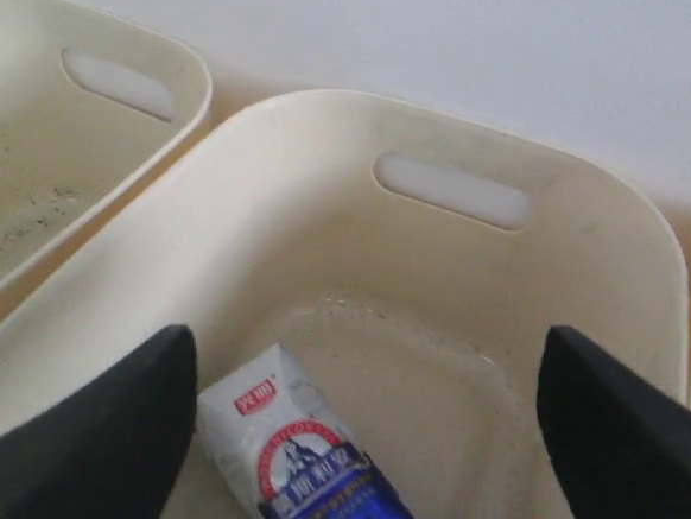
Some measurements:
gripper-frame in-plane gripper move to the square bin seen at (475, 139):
0.044 meters to the right; 0.012 meters up
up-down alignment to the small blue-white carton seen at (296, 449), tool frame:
0.097 meters down
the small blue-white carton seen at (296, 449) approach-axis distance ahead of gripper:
0.082 meters
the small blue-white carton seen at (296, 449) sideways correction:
0.031 meters to the left
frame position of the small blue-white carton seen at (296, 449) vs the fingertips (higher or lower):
lower
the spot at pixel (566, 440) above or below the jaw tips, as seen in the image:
below
